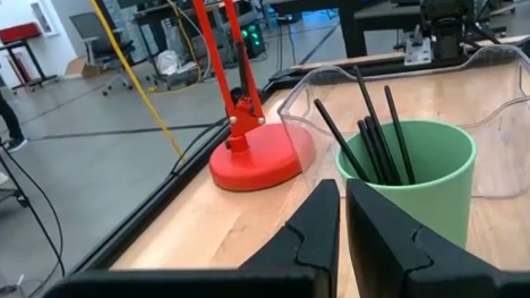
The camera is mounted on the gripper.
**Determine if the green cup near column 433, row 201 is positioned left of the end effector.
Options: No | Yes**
No

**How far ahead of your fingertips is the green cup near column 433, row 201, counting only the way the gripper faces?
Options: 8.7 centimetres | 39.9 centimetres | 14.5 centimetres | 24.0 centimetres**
8.7 centimetres

